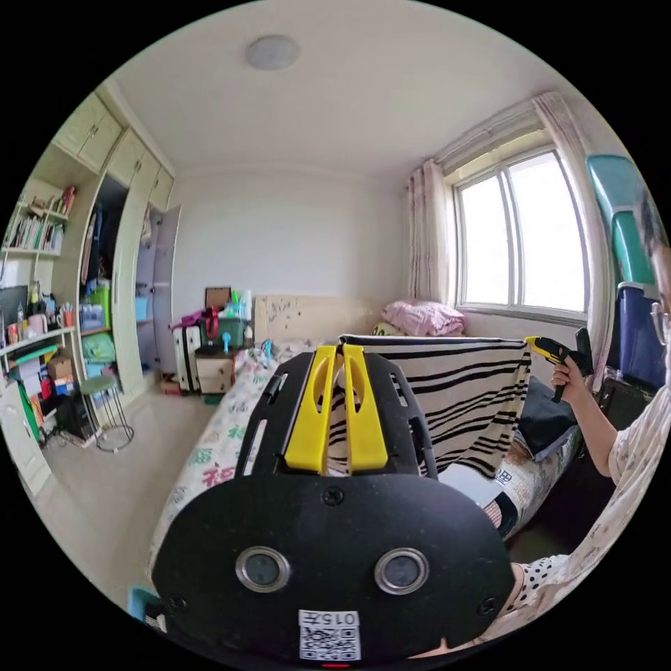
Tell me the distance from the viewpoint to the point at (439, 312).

209 cm

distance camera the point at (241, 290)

272 cm

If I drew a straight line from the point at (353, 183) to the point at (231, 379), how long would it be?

358 cm

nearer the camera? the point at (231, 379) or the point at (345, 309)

the point at (231, 379)

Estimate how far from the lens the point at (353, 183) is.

272 cm

